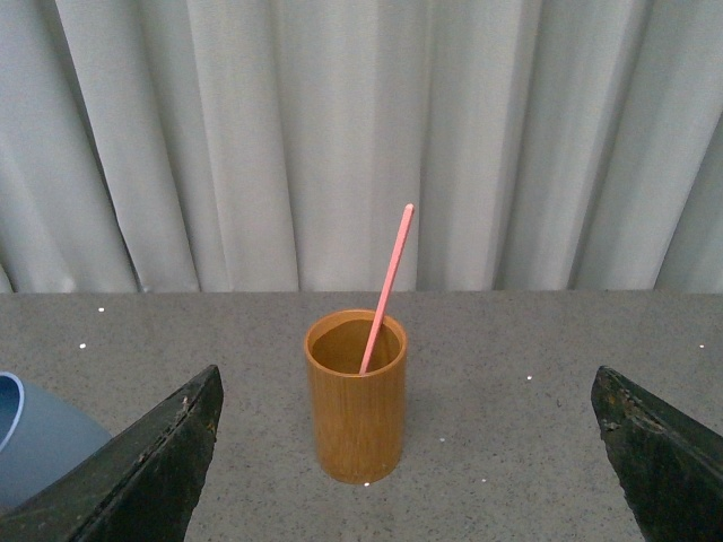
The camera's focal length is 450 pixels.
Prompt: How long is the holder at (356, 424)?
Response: Around 14.6cm long.

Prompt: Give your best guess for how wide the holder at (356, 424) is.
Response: The holder at (356, 424): about 7.4cm.

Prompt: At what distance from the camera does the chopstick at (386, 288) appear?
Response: Estimated at 36.8cm.

